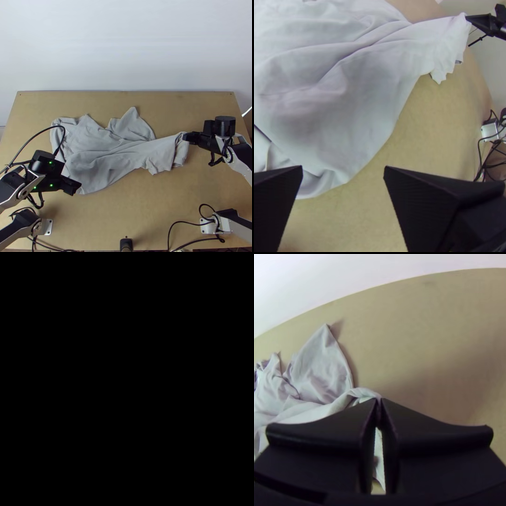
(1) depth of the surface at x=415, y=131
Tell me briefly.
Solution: It's about 28.7 cm away.
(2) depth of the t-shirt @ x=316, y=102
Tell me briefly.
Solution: It's 16.6 cm away.
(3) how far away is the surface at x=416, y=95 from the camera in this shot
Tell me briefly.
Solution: Somewhere near 30.9 cm.
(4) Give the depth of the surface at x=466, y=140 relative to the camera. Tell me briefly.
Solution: 39.6 cm or so.
